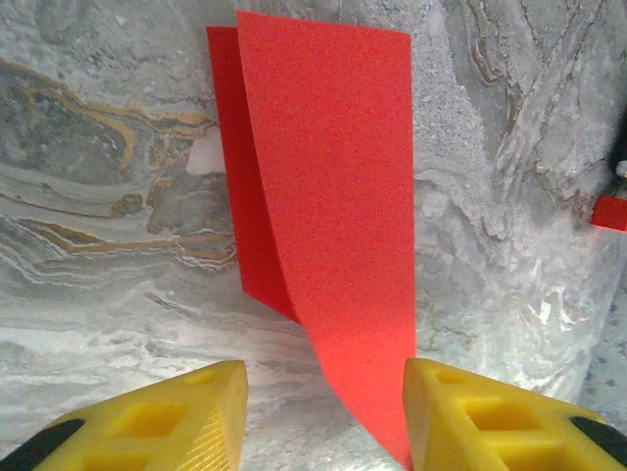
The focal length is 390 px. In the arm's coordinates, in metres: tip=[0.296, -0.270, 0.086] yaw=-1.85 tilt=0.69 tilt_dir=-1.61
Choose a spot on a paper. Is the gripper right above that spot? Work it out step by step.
Paper: pixel (333, 196)
Going straight down, the gripper lands at: (207, 286)
Error right in the image ≈ 0.053 m
Error up in the image ≈ 0.030 m
Image right, in the arm's axes = (cos(yaw), sin(yaw)) = (cos(-1.85), sin(-1.85)) = (-0.276, -0.961)
Image up, in the arm's axes = (-sin(yaw), cos(yaw)) = (0.961, -0.276)
Move = error right × image right + error up × image up = 0.053 × (-0.276, -0.961) + 0.030 × (0.961, -0.276) = (0.014, -0.059) m
Goal = tip + move = (0.296, -0.270) + (0.014, -0.059) = (0.310, -0.329) m
Distance to move = √(0.014² + (-0.059)²) = 0.061 m
Lined up (within 0.02 m)? 0.061 ≥ 0.02, so no
